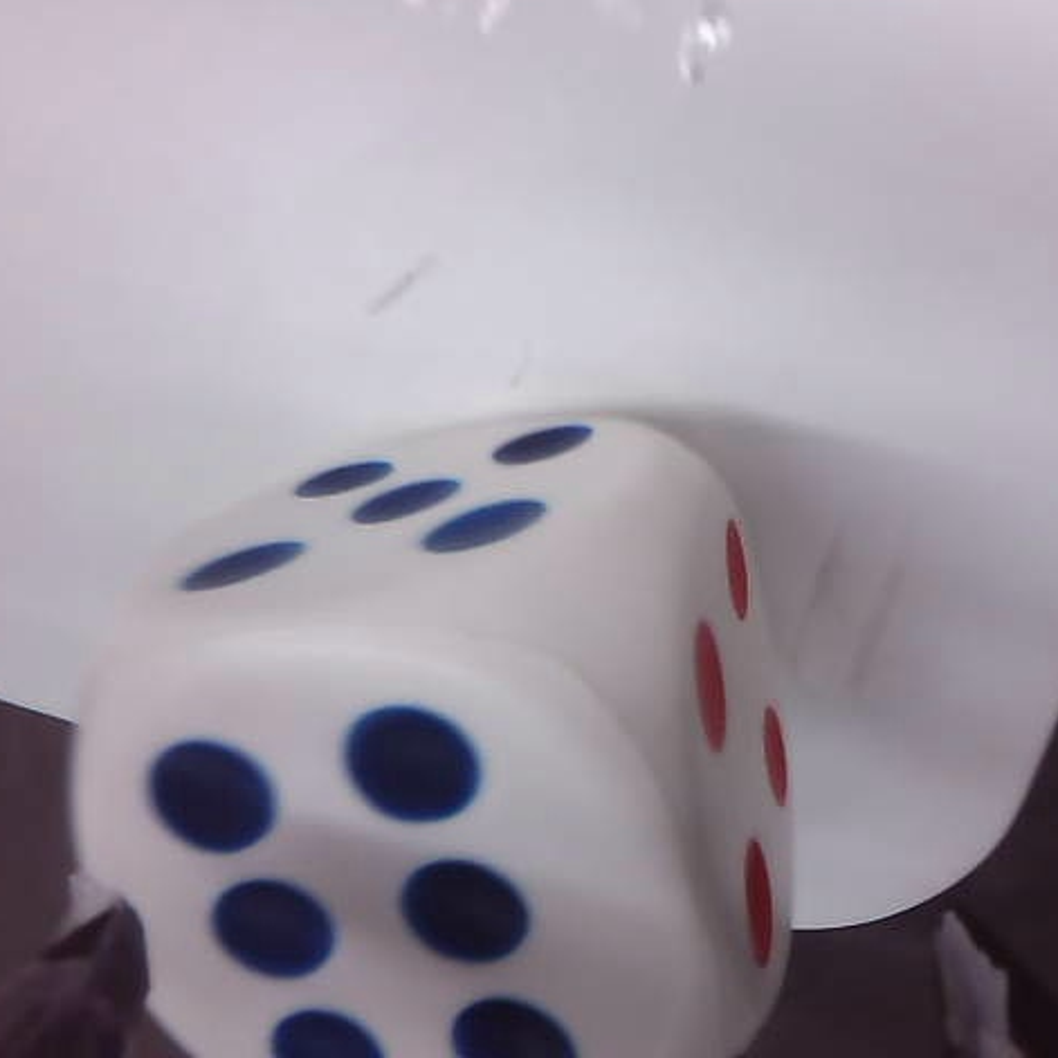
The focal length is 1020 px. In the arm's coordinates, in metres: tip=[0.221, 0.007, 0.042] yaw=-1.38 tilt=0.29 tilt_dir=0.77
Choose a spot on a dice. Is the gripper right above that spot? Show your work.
Dice: pixel (430, 760)
Where the gripper would land: (566, 836)
Gap right in the image ≈ -0.015 m
Gap up in the image ≈ 0.007 m
Image right, in the arm's axes = (cos(yaw), sin(yaw)) = (cos(-1.38), sin(-1.38)) = (0.190, -0.982)
Image up, in the arm's axes = (-sin(yaw), cos(yaw)) = (0.982, 0.190)
Move = gap right × image right + gap up × image up = -0.015 × (0.190, -0.982) + 0.007 × (0.982, 0.190) = (0.004, 0.016) m
New position = tip + move = (0.221, 0.007) + (0.004, 0.016) = (0.225, 0.023) m
Distance to move = √(0.004² + 0.016²) = 0.016 m
Lined up (within 0.02 m)? 0.016 < 0.02, so yes
